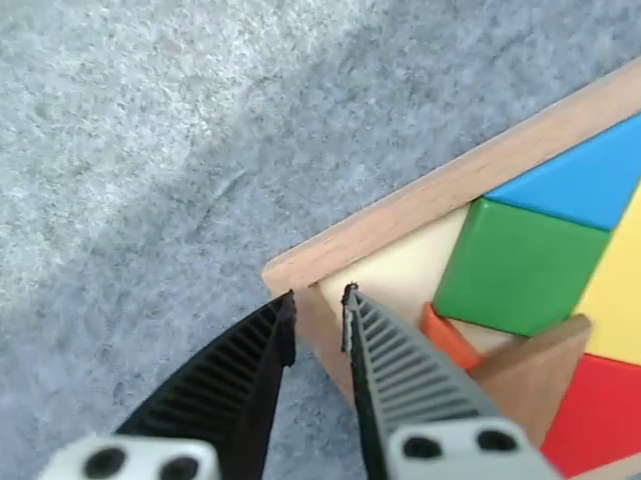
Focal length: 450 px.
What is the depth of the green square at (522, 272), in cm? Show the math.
True span ≈ 3.5 cm
Opposite edges: (452, 254), (582, 289)
Span in pixels = √((582 - 452)² + (289 - 254)²) = 135 px
Depth = focal length × true span / span in pixels = 450 × 3.5 / 135 = 11.7 cm
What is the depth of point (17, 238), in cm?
13.7
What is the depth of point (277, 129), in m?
0.121
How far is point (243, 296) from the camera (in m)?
0.139
